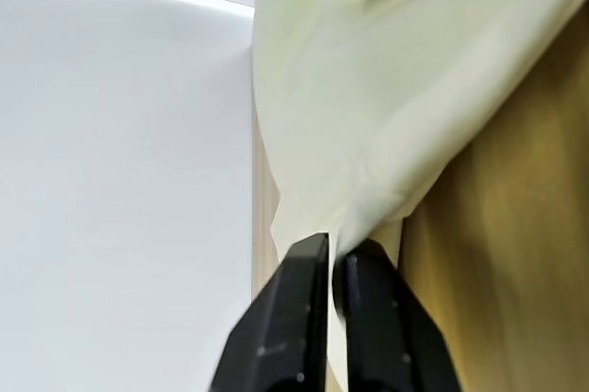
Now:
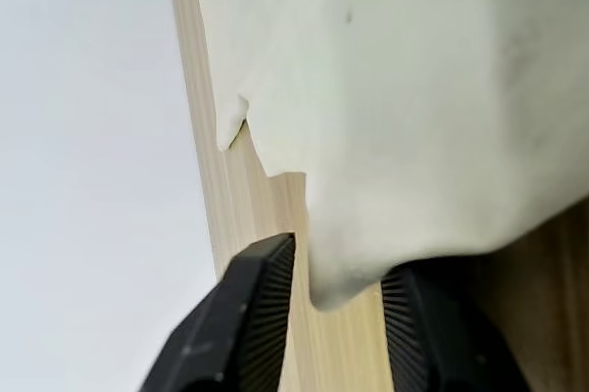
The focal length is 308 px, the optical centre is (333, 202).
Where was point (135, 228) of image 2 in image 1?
[179, 341]
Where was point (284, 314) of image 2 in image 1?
on the gripper
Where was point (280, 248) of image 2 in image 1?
on the gripper
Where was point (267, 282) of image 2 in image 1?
on the gripper
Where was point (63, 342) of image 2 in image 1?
out of view
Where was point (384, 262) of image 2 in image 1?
moved
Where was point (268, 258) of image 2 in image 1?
on the gripper
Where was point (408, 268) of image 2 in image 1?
on the gripper
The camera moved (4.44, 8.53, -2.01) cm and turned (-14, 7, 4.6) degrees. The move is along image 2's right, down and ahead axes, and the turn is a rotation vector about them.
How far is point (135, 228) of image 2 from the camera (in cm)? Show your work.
Match in image 1: (179, 341)
Lens distortion: small
With the camera's turn undone = (179, 341) rotated by (14, -7, -4.6) degrees = (153, 277)
Shift in y = 277 − 228 = 49 px
Pixels from centre = 277 − 202 = 75 px
Depth = (focal length × move down − pixels from centre × move ahead) / shift = (308 × 8.53 − 75 × (-2.01)) / 49 = (2627.24 − (-150.75)) / 49 = 2777.99 / 49 = 56.7 cm
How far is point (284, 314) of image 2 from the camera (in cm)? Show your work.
Match in image 1: it moves with the camera, so can't triangulate
Depth ≈ 7.5 cm
